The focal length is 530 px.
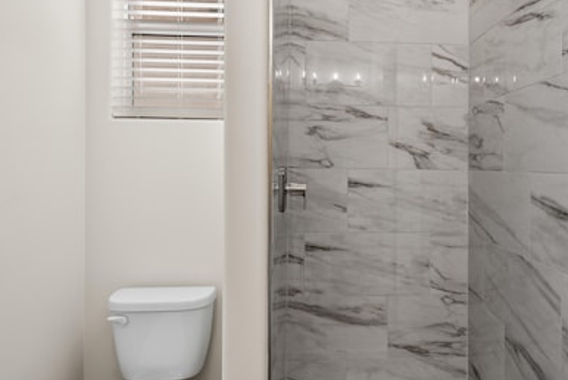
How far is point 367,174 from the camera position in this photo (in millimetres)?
2138

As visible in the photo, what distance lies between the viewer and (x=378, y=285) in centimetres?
217

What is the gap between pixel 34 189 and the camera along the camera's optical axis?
192 cm

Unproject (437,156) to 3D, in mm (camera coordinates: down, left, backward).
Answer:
(-136, -630, -2115)

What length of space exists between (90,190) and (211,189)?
0.50 metres

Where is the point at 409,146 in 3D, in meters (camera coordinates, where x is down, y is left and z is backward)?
(-0.18, -0.51, -2.12)

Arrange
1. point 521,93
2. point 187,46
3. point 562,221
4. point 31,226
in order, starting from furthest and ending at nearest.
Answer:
point 187,46 → point 31,226 → point 521,93 → point 562,221

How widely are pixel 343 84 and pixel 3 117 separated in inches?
46.8

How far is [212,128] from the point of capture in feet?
7.45

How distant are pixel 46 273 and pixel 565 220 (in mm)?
1728

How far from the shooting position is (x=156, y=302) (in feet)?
6.96

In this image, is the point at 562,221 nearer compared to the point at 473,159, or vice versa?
the point at 562,221

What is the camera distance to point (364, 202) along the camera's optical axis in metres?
2.15

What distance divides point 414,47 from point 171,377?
1617 millimetres

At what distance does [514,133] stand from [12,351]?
5.70 feet

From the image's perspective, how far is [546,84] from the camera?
4.51ft

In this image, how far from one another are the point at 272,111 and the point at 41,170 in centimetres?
106

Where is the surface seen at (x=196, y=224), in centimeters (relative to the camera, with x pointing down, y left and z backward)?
(14, 36, -230)

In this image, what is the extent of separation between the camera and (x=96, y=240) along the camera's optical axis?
232 centimetres

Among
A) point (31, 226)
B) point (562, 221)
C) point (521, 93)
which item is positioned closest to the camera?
point (562, 221)

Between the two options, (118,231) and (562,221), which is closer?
(562,221)

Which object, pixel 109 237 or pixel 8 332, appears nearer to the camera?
pixel 8 332

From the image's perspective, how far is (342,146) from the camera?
2.13 m
